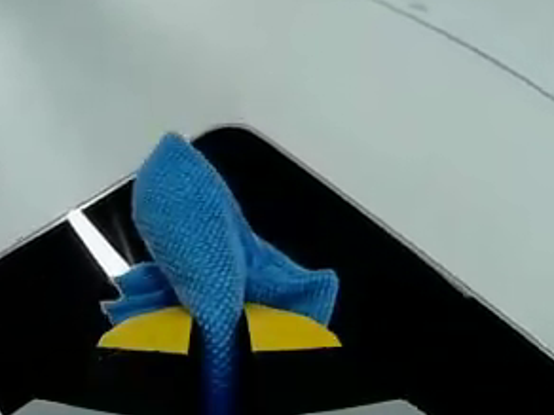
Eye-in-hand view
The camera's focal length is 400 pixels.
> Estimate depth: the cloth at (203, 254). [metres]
About 0.110 m from the camera.
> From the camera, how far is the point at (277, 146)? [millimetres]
The camera is 187 mm from the point at (277, 146).
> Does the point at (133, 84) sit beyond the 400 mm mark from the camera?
no
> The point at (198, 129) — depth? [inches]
That's 7.7 in.
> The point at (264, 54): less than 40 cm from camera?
yes
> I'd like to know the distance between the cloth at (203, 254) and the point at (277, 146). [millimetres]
About 90 mm apart.
